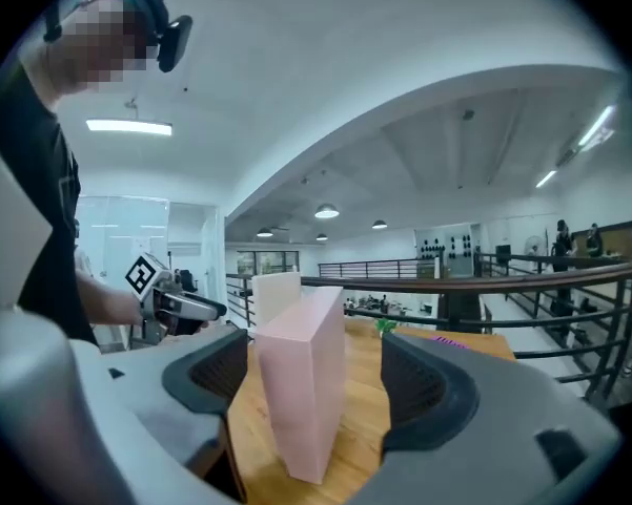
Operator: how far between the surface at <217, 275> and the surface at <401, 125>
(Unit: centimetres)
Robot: 451.9 cm
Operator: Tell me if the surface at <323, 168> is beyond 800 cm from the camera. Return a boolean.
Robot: false
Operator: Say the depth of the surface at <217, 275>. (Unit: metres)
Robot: 2.694 m
